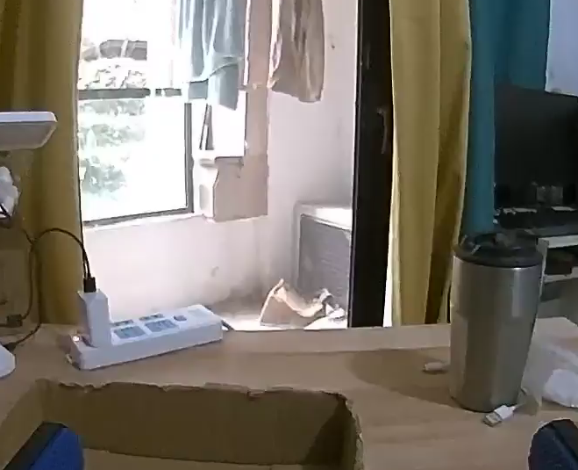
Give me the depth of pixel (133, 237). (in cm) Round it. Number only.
255

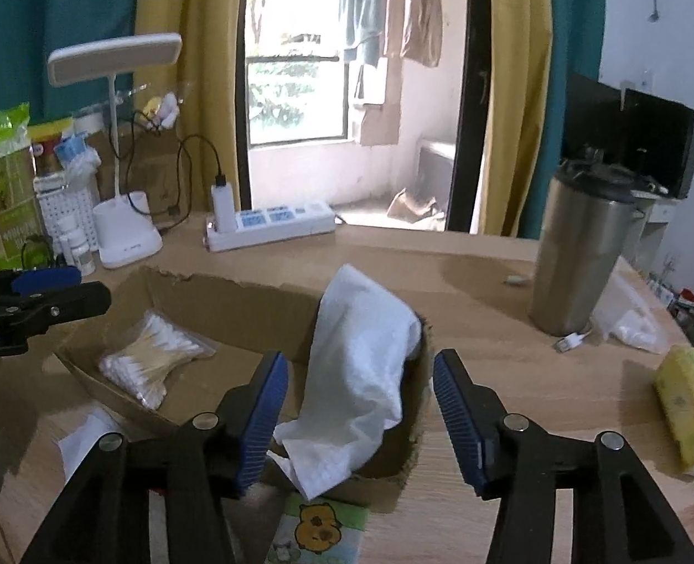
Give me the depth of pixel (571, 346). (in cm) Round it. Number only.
28

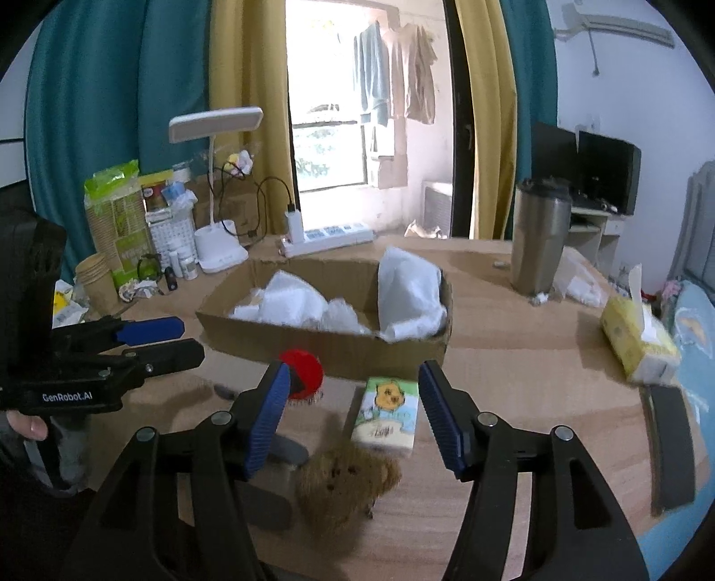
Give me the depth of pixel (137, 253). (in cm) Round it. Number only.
45

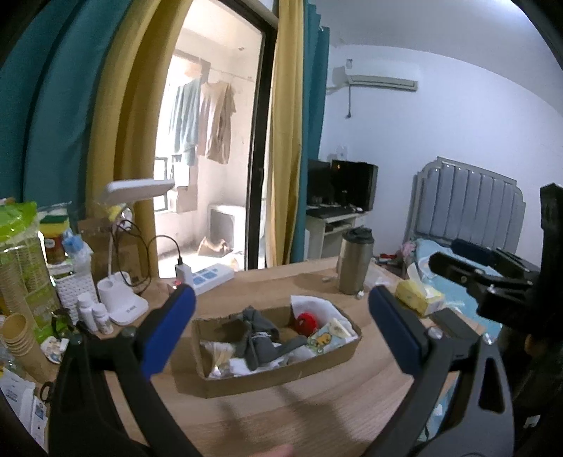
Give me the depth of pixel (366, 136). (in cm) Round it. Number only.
202

